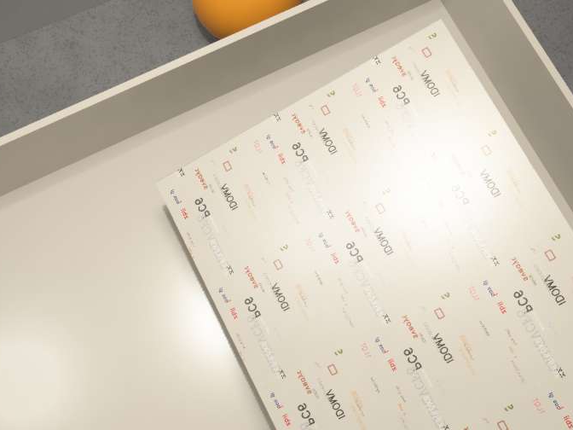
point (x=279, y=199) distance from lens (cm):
46.2
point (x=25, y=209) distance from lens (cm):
52.4
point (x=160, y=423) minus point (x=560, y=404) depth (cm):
7.5
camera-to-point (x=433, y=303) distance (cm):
43.6
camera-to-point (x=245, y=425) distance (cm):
49.3
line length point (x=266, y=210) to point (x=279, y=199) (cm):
1.0
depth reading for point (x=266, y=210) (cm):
46.3
